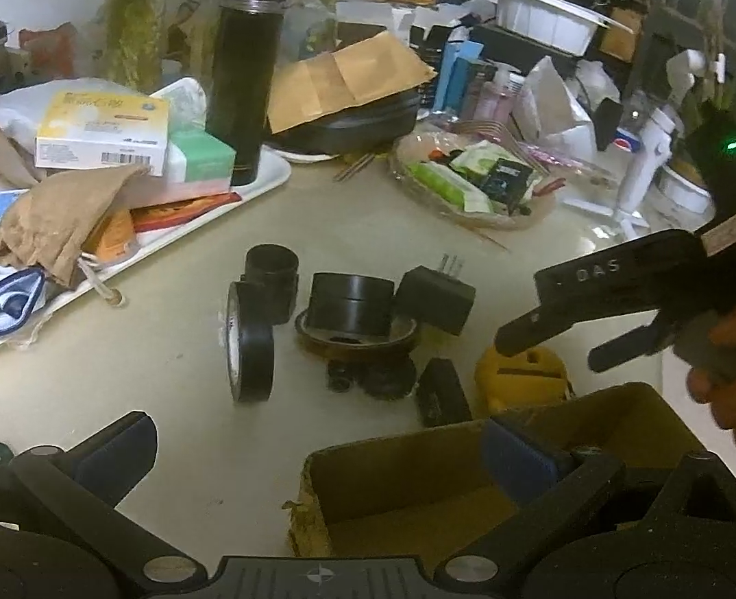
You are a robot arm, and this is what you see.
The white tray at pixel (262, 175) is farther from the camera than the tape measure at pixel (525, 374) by 21 centimeters.
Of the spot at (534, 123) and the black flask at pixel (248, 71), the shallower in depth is the black flask at pixel (248, 71).
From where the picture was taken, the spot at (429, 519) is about 27 centimeters away.
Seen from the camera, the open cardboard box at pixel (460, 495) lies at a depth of 28 centimeters.
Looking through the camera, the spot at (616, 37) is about 122 centimeters away.
